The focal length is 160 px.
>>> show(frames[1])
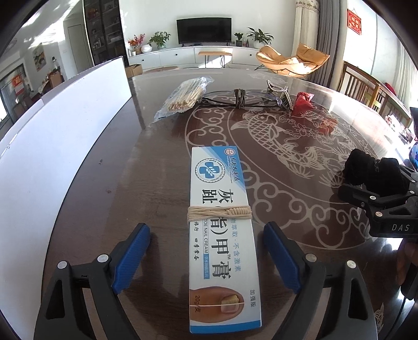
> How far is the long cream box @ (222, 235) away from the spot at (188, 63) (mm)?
Best guess: 2804 millimetres.
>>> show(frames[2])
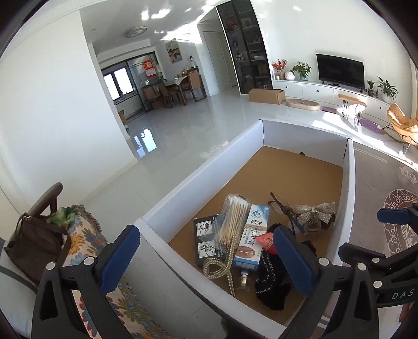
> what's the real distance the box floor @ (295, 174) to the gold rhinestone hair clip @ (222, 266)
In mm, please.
Close to 317 millimetres.
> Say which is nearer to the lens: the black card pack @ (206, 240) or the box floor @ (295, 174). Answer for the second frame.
The black card pack, I think.
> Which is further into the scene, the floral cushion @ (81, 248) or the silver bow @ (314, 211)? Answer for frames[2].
That's the floral cushion.
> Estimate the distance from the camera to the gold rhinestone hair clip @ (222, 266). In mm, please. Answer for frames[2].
Roughly 232 millimetres.
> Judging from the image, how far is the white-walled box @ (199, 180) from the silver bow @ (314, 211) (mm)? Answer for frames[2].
The distance is about 249 millimetres.
